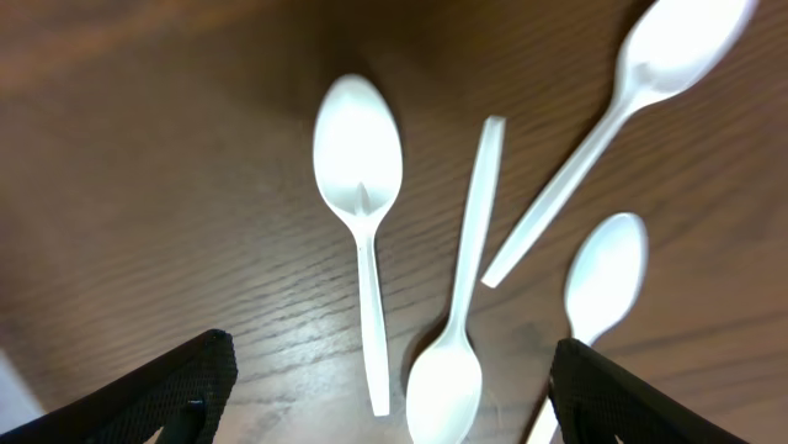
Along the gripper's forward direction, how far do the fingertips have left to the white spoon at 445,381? About 76 millimeters.
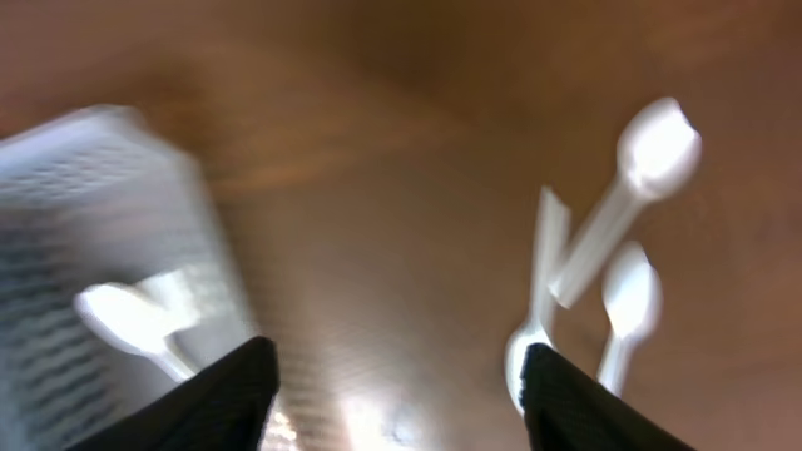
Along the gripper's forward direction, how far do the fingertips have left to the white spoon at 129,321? About 166 millimeters.
